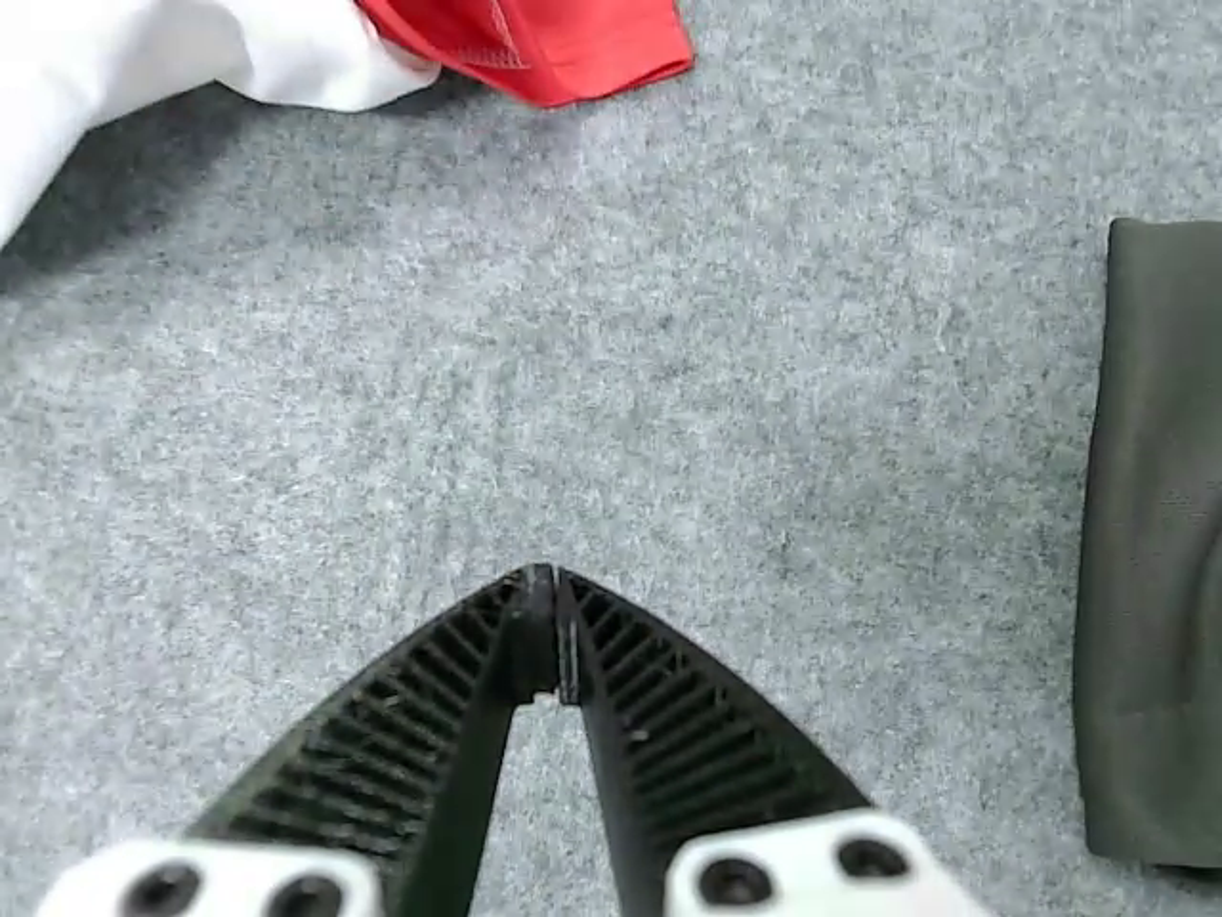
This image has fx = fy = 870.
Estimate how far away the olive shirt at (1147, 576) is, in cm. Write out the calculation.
Actual size ≈ 16.0 cm
Opposite edges: (1147, 222), (1147, 862)
Size in the image = 862 − 222 = 640 px
Distance = focal length × actual size ÷ size in the image = 870 × 16.0 ÷ 640 = 21.8 cm
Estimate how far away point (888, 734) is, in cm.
21.9
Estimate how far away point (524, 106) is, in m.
0.250
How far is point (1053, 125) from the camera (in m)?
0.233
